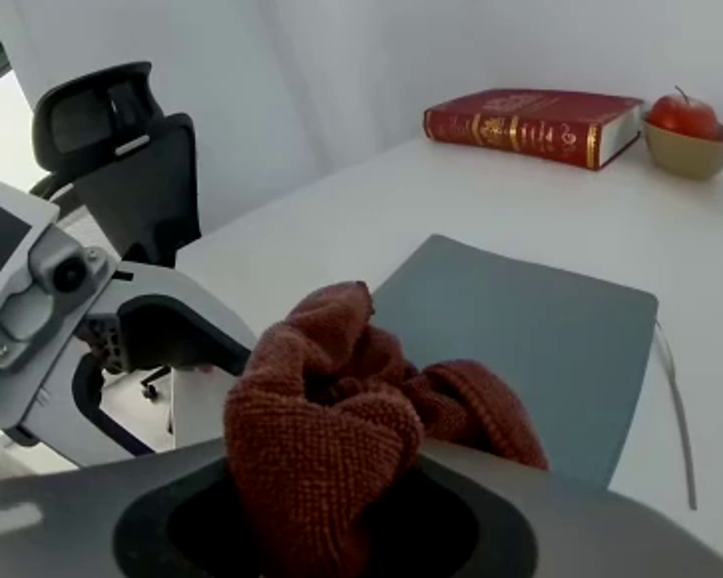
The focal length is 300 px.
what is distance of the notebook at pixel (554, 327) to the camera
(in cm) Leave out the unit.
14.4
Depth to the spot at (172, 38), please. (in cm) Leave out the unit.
85.7
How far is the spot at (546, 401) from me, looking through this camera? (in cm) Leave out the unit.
11.9
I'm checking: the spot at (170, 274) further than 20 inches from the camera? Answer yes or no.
no
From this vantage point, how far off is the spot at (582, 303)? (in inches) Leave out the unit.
5.8
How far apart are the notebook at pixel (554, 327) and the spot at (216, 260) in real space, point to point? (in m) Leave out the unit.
0.338
